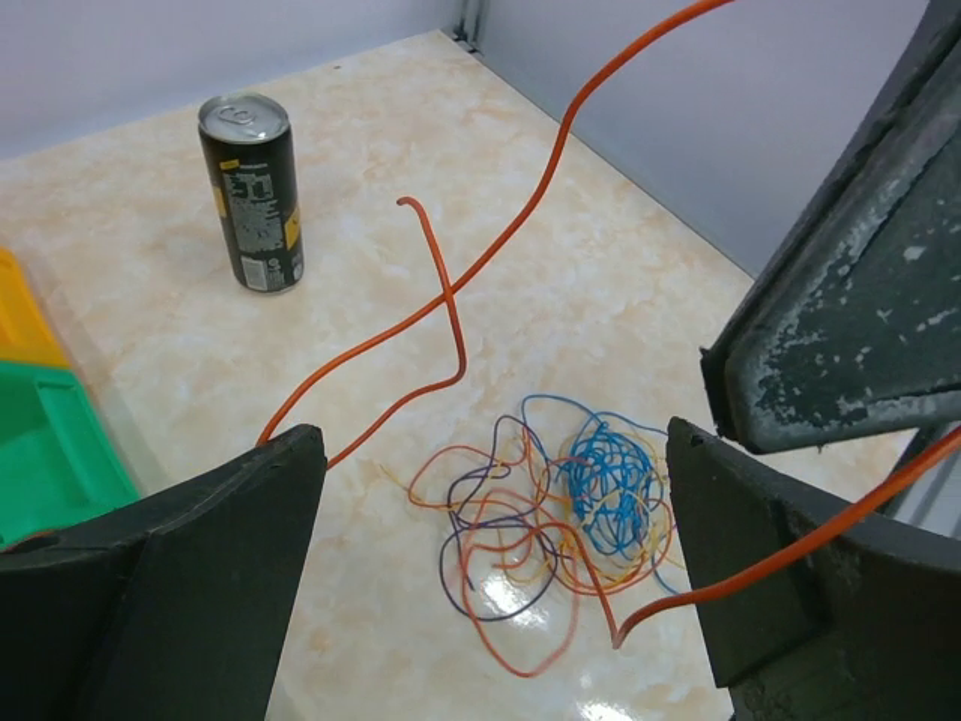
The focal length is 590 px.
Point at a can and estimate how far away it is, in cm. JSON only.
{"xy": [245, 126], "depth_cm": 36.8}
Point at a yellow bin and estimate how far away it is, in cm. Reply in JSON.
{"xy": [27, 341], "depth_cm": 37.3}
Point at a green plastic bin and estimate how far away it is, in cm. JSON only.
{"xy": [38, 446], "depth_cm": 37.9}
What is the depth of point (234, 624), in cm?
9.9
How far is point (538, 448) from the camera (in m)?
0.450
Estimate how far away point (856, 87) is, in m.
0.507
